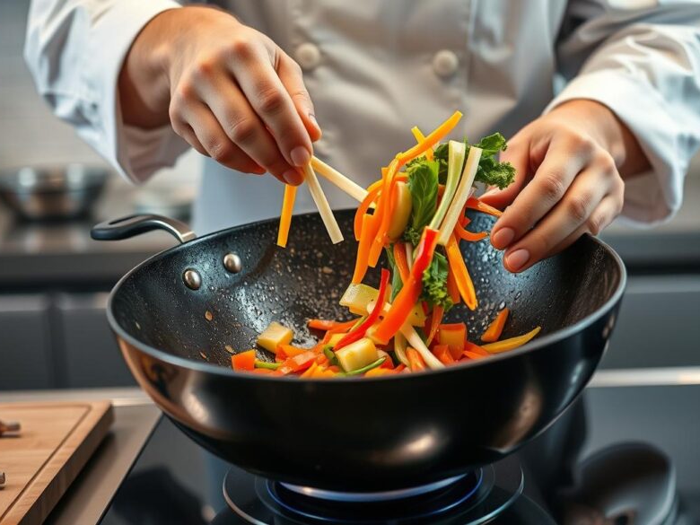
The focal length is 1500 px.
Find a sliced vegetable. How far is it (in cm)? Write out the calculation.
Pixel: (459, 193)
Edges: (442, 245), (476, 146)
Apparent size = √((476 − 442)² + (245 − 146)²) = 105 px
True size ≈ 8.0 cm
Distance = focal length × true size / apparent size = 1500 × 8.0 / 105 = 114.3 cm
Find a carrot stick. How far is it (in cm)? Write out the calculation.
Pixel: (460, 273)
Edges: (450, 239), (473, 309)
Apparent size = √((473 − 450)² + (309 − 239)²) = 74 px
True size ≈ 5.7 cm
Distance = focal length × true size / apparent size = 1500 × 5.7 / 74 = 115.5 cm
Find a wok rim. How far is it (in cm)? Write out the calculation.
Pixel: (338, 380)
Edges: (110, 326), (621, 296)
Apparent size = √((621 − 110)² + (326 − 296)²) = 512 px
True size ≈ 33.3 cm
Distance = focal length × true size / apparent size = 1500 × 33.3 / 512 = 97.6 cm
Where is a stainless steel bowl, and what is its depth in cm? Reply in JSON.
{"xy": [50, 190], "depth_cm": 238.3}
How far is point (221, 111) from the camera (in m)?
1.10
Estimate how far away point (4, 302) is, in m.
2.21
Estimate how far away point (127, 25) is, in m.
1.32
